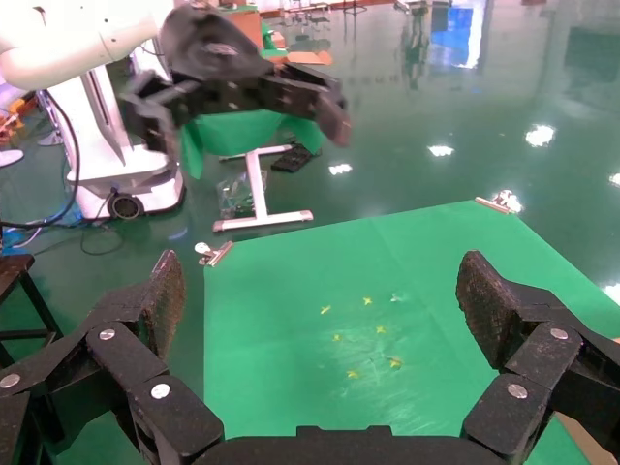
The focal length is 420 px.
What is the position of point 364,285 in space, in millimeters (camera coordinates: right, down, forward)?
(86, 84, 679)

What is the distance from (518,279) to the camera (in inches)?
26.59

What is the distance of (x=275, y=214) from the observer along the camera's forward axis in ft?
7.177

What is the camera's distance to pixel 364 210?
207.6cm

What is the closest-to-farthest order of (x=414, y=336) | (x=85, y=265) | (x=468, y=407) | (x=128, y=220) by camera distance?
(x=468, y=407) < (x=414, y=336) < (x=85, y=265) < (x=128, y=220)

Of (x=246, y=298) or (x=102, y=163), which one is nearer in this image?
(x=246, y=298)

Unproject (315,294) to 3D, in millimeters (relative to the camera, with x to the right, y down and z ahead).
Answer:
(7, 97, 667)

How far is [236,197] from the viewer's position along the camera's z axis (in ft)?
7.773

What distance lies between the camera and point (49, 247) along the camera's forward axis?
2195mm

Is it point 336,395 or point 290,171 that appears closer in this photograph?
point 336,395

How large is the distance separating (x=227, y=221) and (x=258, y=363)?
1683 millimetres

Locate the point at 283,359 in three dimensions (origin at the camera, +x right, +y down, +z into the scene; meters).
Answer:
(-0.036, 0.171, 0.562)

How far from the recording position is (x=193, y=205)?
2484mm

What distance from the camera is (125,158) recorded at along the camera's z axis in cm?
232.0

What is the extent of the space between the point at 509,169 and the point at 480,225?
1.588 m

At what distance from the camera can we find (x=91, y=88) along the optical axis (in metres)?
2.073

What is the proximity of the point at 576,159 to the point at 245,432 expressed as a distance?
7.711 feet

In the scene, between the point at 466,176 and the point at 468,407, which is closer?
the point at 468,407

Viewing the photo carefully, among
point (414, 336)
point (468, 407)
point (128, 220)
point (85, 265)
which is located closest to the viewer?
point (468, 407)

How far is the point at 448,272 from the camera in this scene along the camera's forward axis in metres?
0.698

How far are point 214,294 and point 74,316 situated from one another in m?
1.408

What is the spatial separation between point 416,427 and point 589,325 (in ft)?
0.991

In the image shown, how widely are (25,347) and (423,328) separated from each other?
161.2 centimetres
